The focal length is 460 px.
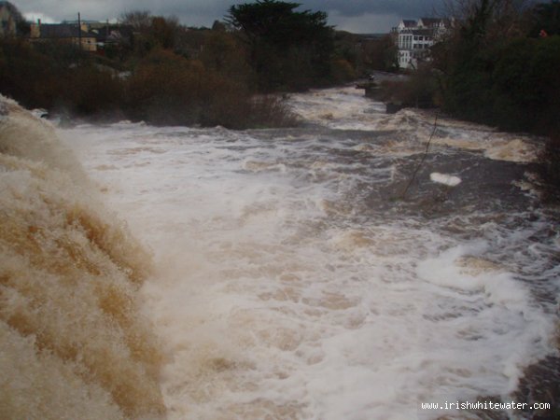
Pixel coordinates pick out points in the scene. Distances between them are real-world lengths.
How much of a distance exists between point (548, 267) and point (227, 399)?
410cm

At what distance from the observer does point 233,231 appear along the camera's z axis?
623 cm

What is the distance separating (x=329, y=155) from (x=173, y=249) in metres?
6.15

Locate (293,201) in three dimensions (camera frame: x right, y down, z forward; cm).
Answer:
(22, -15, 756)

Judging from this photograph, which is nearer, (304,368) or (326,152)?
(304,368)

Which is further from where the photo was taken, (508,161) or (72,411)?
(508,161)

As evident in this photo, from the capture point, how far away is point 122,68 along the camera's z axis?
24.5 metres

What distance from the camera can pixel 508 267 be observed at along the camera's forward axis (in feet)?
17.4

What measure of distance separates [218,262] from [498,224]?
4.13 m

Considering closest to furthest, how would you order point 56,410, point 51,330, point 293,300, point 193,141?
point 56,410 < point 51,330 < point 293,300 < point 193,141

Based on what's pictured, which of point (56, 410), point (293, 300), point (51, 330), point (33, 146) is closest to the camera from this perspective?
point (56, 410)

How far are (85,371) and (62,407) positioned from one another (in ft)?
1.66

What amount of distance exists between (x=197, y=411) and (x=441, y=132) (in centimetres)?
1215

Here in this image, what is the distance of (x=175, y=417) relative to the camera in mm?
3146

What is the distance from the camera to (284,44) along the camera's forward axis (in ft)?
92.3

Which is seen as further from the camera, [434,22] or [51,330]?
[434,22]

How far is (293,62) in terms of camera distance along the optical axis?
1123 inches

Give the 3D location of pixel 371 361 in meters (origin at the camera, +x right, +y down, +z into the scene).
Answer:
(0.76, 1.25, 3.78)

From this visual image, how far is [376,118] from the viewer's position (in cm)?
1808

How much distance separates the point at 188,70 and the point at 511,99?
10.5 m

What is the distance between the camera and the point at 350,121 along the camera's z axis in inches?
693

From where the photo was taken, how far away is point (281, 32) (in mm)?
27281

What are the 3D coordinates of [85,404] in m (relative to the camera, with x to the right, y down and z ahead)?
(-1.09, 1.09, 2.57)
